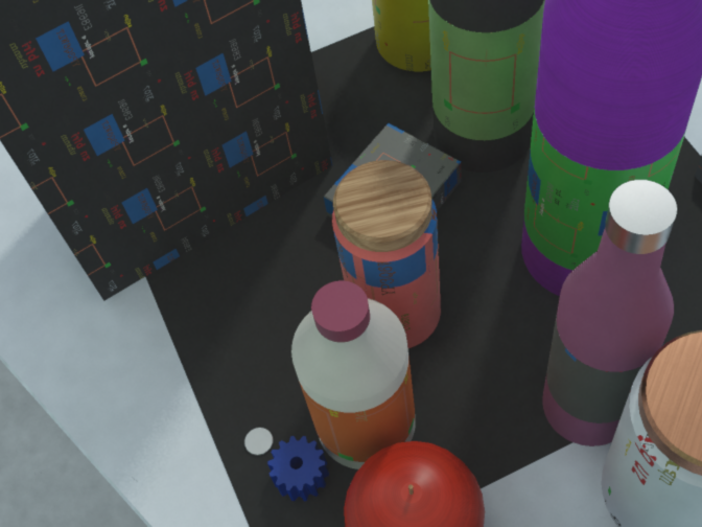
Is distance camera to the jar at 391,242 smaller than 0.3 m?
no
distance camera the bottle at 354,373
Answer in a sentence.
The bottle at 354,373 has a depth from the camera of 0.541 m.
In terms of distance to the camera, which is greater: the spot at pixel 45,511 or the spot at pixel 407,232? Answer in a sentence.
Depth comparison of the spot at pixel 45,511 and the spot at pixel 407,232: the farther is the spot at pixel 45,511.
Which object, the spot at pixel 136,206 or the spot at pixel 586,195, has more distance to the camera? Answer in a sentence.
Given the spot at pixel 136,206 and the spot at pixel 586,195, the farther one from the lens is the spot at pixel 136,206.
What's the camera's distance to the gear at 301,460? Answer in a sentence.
The gear at 301,460 has a depth from the camera of 0.637 m.
